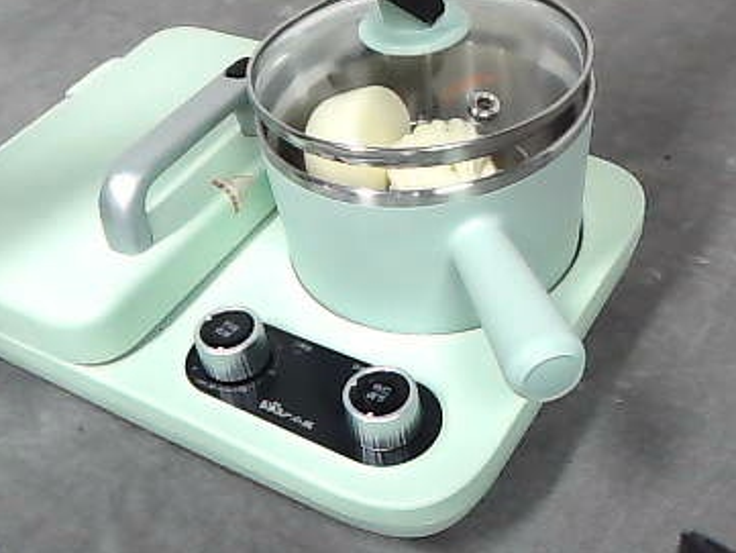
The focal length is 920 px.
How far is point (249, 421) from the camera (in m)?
0.42
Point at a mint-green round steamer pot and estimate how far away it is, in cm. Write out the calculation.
Position in the image: (461, 256)
Edges: (270, 181), (582, 193)
Size in the image = sqrt((582 - 270)^2 + (193 - 181)^2) = 312 px
Physical size: about 14.2 cm
Depth = focal length * physical size / size in the image = 920 * 14.2 / 312 = 41.9 cm
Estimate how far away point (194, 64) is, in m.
0.58
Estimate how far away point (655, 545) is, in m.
0.41
